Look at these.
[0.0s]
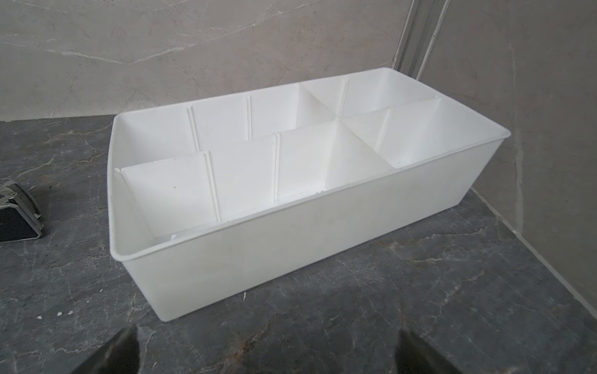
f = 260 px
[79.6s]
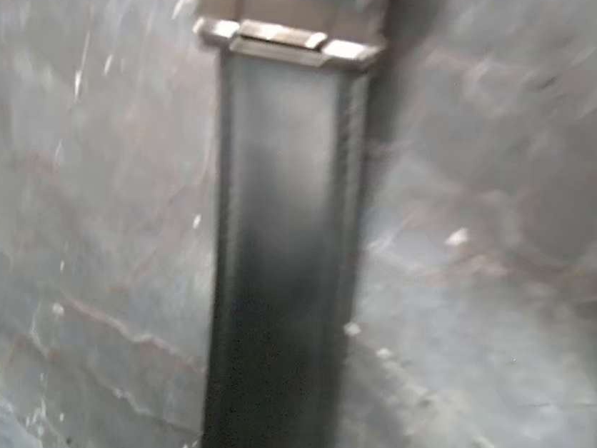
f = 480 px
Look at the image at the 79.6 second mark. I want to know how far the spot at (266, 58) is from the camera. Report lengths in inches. 4.5 inches.
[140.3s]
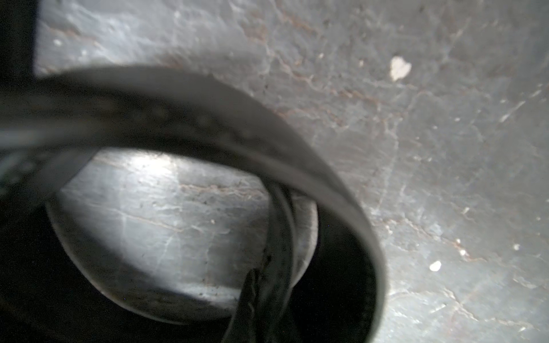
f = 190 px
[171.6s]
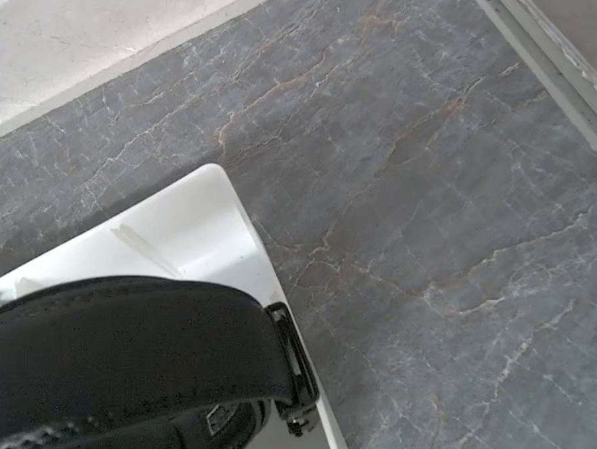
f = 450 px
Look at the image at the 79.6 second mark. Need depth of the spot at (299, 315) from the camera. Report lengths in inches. 4.7 inches.
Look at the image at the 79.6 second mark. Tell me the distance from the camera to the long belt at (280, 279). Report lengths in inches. 4.8 inches.
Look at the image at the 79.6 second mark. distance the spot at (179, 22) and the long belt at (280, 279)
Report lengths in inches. 2.7 inches.
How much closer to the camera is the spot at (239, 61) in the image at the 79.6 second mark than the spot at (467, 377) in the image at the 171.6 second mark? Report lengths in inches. 4.8 inches.
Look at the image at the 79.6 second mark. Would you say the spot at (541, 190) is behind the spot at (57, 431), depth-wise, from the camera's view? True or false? False.
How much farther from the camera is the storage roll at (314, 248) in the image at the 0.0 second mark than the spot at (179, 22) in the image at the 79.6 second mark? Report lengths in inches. 3.0 inches.
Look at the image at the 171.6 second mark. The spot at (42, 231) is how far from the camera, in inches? 13.5 inches.
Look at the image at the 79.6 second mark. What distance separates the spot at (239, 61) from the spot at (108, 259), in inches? 2.9 inches.
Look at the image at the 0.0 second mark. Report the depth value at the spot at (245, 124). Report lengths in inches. 11.4 inches.
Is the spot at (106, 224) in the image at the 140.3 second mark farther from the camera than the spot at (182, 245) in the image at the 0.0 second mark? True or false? False.
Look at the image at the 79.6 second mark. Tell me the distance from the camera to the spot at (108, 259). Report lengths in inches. 6.2 inches.
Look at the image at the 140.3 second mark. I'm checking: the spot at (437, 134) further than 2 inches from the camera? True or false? True.
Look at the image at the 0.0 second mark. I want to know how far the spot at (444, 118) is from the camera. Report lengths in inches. 11.6 inches.
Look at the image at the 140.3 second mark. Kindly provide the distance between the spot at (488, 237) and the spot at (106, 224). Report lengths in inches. 7.6 inches.
